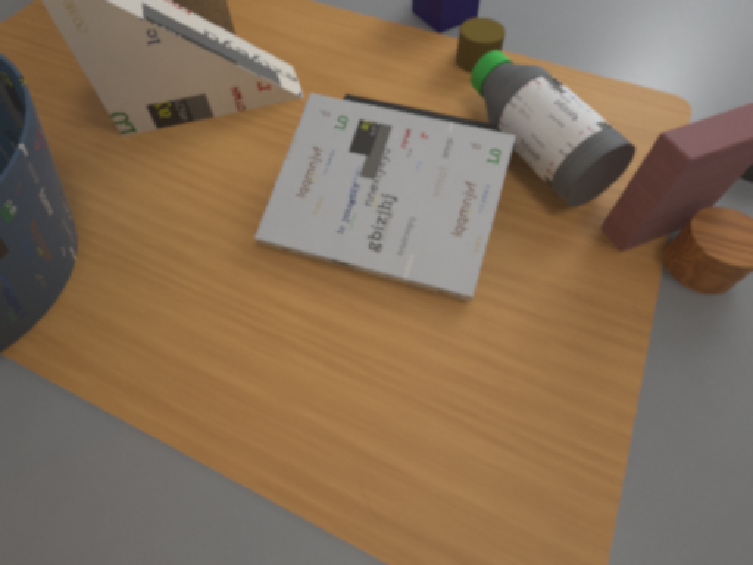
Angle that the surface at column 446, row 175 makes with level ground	17°
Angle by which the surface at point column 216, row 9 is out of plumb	0°
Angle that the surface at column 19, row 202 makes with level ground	74°
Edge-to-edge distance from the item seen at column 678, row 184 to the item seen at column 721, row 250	0.5 centimeters
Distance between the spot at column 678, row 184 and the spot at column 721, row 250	4.8 centimeters
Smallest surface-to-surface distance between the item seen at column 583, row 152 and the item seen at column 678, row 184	2.0 centimeters
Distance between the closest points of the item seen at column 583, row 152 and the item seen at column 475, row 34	2.5 centimeters
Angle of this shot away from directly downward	31°
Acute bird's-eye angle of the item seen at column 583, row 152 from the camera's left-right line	62°
